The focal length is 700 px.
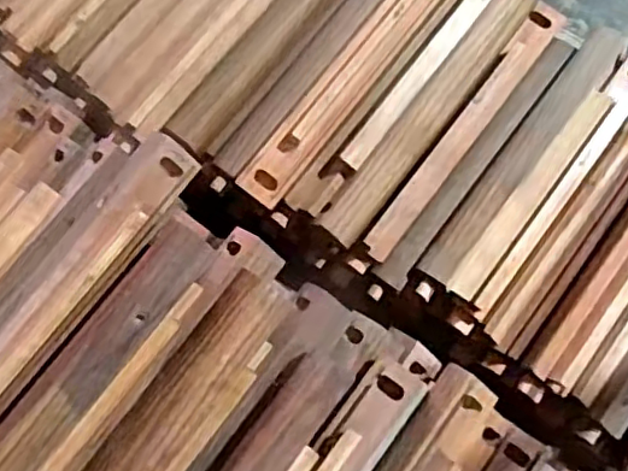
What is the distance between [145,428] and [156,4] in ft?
1.60

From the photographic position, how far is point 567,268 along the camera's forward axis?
776 mm

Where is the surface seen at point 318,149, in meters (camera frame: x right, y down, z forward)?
(0.005, -0.095, 0.770)

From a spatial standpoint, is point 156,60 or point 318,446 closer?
point 318,446

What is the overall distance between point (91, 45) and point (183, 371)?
425 millimetres

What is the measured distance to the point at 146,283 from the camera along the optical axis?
0.63m

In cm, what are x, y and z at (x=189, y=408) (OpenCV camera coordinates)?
(-11.0, 15.3, 62.9)

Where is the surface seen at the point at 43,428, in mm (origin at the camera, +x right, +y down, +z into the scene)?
(-230, 164, 611)

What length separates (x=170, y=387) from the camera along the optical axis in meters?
0.64

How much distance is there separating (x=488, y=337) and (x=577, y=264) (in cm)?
12.9

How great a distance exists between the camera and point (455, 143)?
0.78 metres

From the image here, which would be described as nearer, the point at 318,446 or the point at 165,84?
the point at 318,446

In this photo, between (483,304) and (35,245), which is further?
(483,304)

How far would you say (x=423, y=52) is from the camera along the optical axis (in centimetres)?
77.0

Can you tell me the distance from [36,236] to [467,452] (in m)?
0.46

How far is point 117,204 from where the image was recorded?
2.217 feet

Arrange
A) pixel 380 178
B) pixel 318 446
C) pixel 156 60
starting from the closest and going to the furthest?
pixel 318 446
pixel 380 178
pixel 156 60

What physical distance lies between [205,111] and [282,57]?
11.3cm

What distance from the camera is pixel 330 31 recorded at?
31.45 inches

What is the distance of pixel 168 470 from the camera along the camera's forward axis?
0.64 m

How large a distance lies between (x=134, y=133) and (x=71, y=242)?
157 millimetres

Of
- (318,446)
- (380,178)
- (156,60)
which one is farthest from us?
(156,60)

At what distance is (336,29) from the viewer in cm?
79.9
